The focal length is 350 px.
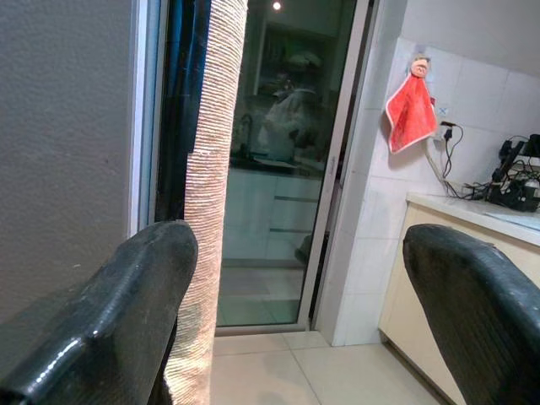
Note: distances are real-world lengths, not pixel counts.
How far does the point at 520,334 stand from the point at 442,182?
4.662 feet

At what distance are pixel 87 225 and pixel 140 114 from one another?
50 millimetres

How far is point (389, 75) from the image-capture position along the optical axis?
3.856ft

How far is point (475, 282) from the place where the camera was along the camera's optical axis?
68 mm

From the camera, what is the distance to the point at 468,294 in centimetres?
7.1

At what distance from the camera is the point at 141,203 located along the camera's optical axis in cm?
14.3

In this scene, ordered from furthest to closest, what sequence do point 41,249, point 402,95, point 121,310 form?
point 402,95 → point 41,249 → point 121,310

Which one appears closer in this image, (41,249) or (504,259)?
(504,259)

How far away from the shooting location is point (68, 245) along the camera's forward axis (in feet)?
0.451

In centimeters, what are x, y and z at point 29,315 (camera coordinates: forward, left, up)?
(13.8, 9.8, -4.6)

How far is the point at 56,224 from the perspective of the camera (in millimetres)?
134

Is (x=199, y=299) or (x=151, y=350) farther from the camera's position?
(x=199, y=299)

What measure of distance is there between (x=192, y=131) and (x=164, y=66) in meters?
0.027

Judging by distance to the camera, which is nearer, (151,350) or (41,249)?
(151,350)

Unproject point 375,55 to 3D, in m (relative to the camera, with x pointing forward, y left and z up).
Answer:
(1.238, -0.380, 0.537)

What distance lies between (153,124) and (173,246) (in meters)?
0.073

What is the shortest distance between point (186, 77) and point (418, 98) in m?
1.205

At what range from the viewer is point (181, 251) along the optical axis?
9.0cm

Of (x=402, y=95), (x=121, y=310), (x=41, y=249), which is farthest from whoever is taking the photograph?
(x=402, y=95)

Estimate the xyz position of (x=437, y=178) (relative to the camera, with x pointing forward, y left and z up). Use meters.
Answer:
(1.328, -0.647, 0.096)

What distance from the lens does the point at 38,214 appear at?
0.431 ft

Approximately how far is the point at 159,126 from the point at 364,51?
1.285m

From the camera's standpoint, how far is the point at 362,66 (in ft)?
4.131
